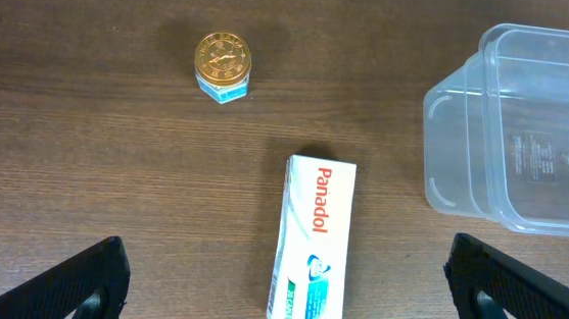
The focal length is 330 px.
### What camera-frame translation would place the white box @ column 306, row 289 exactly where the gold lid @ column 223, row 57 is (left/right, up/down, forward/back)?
left 5.9 cm; up 16.3 cm; forward 0.5 cm

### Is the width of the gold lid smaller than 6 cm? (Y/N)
Y

